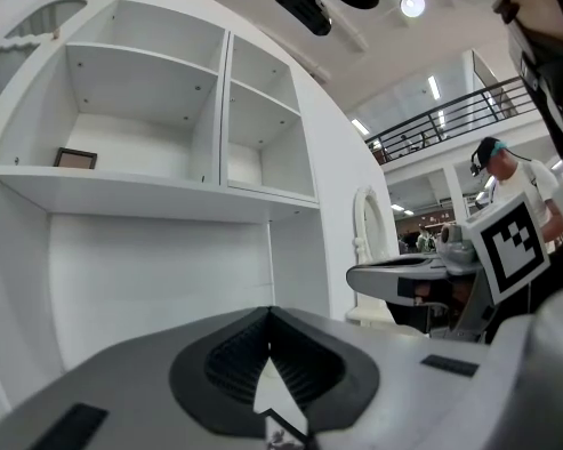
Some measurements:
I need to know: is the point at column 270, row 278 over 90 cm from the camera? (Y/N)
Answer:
N
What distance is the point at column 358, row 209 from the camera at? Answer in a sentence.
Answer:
The distance from the camera to the point at column 358, row 209 is 116.9 cm.
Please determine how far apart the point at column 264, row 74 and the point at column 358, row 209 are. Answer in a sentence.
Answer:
Between the point at column 264, row 74 and the point at column 358, row 209, the distance is 98.3 cm.
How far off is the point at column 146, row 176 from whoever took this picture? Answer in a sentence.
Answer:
The point at column 146, row 176 has a depth from the camera of 21.3 cm.
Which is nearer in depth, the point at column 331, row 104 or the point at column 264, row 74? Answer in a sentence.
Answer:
The nearer to the camera, of the point at column 331, row 104 and the point at column 264, row 74, is the point at column 264, row 74.
